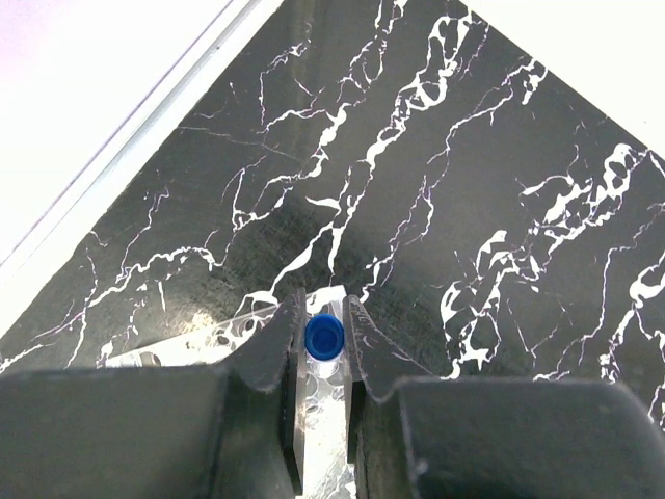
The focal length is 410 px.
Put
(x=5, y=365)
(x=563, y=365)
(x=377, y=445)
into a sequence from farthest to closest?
(x=563, y=365) → (x=5, y=365) → (x=377, y=445)

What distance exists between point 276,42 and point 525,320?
259mm

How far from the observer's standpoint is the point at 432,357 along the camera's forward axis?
10.58 inches

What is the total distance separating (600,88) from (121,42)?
336 mm

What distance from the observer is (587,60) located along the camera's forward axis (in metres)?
0.30

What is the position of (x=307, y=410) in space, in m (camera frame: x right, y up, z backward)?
(-0.017, -0.098, -0.253)

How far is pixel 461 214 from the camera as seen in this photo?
0.28m

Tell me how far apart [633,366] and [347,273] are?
218 mm

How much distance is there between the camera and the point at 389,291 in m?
0.27

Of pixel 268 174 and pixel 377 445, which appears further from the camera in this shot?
pixel 268 174

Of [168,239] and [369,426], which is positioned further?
[168,239]

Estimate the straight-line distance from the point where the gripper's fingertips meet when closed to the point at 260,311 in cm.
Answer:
11.6

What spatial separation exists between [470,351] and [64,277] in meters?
0.26

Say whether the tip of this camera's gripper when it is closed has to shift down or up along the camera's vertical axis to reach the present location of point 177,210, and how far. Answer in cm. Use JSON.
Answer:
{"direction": "up", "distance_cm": 4.6}

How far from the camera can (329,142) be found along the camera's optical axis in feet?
0.90

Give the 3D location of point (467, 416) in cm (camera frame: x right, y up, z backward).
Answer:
(1.2, -1.5, -3.7)

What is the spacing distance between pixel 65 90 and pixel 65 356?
15.2cm

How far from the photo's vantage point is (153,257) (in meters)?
0.25

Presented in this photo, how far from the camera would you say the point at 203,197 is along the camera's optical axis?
0.853 ft

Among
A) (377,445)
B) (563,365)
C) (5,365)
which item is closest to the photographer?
(377,445)

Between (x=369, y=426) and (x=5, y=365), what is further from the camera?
(x=5, y=365)

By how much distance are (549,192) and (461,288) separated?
9.9 cm

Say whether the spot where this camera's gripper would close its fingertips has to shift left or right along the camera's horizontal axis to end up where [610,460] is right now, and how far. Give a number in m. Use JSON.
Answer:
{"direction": "right", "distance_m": 0.023}

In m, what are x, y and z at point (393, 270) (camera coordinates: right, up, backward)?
(0.040, -0.012, -0.272)

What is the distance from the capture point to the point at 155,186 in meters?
0.26

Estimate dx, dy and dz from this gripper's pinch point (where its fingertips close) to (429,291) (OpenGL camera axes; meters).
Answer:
(0.066, -0.007, -0.124)

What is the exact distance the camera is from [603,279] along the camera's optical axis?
292 mm
